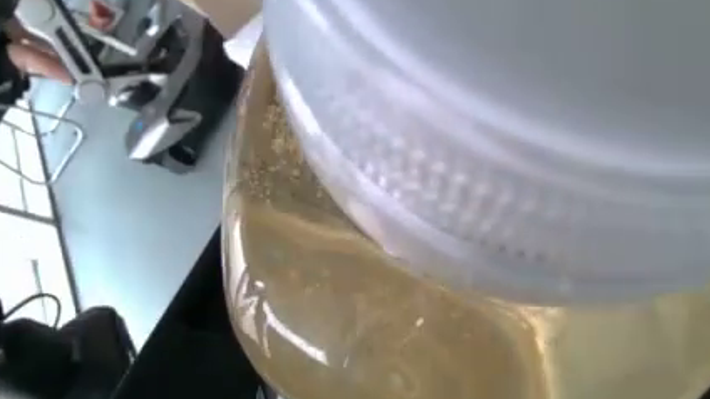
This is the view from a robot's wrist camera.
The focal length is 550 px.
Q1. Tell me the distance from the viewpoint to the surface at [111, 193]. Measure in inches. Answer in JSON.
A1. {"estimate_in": 97.0}

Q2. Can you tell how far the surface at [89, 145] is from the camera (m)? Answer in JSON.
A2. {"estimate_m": 2.850}

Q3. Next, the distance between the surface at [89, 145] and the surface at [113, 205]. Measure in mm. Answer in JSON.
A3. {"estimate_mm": 619}

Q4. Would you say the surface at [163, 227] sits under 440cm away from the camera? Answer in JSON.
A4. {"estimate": true}

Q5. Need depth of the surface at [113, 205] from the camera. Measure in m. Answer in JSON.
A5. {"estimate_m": 2.409}

